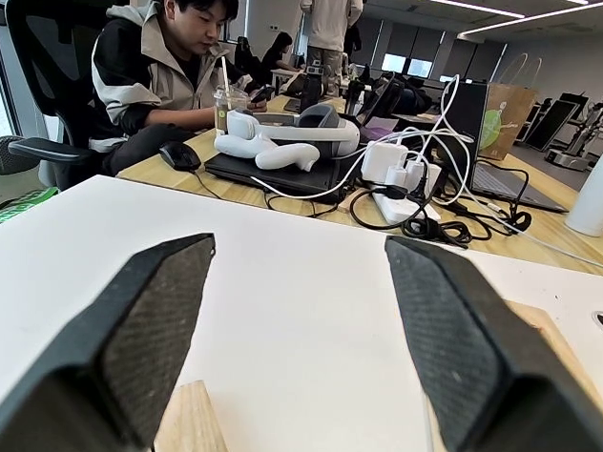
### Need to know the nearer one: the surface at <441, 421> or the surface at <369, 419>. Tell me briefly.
I'd say the surface at <441, 421>.

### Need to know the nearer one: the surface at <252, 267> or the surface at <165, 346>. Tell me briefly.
I'd say the surface at <165, 346>.

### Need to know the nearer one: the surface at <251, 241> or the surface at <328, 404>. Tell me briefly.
I'd say the surface at <328, 404>.

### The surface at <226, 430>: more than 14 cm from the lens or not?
Yes.

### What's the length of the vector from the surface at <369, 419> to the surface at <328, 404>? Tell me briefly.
Best guess: 3.0 cm.

